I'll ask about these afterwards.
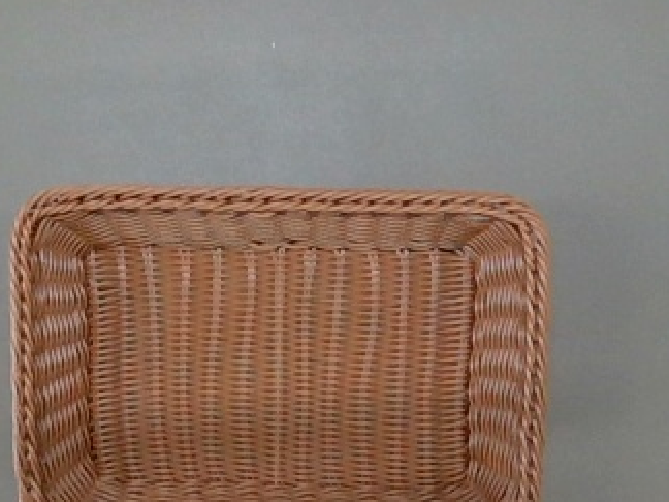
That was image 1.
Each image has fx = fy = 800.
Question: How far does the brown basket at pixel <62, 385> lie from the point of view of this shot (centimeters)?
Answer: 53.6

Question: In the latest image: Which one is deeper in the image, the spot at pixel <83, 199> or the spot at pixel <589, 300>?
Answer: spot at pixel <589, 300>

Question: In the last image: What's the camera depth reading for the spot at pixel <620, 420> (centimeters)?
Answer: 58.5

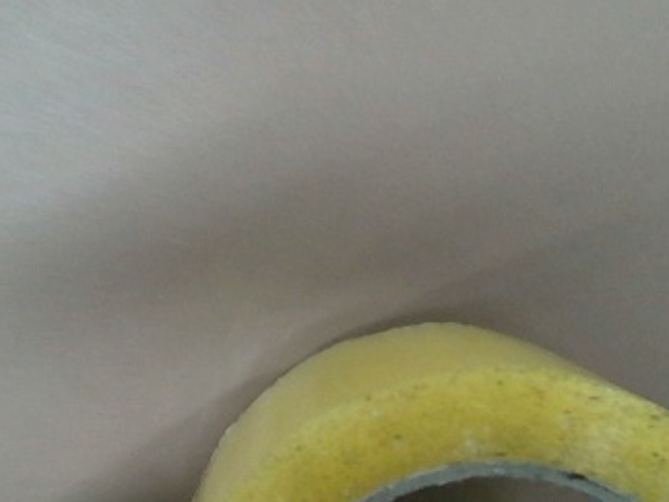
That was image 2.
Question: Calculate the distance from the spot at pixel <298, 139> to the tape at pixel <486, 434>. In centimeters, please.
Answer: 8.5

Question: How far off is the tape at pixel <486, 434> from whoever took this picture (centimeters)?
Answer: 12.7

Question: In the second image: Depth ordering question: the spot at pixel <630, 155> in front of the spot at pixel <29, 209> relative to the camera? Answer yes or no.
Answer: no

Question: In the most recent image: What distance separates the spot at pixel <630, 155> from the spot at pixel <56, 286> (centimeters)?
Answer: 14.0

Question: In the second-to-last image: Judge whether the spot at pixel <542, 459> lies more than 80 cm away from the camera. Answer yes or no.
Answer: no

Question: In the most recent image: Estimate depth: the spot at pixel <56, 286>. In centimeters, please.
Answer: 17.5

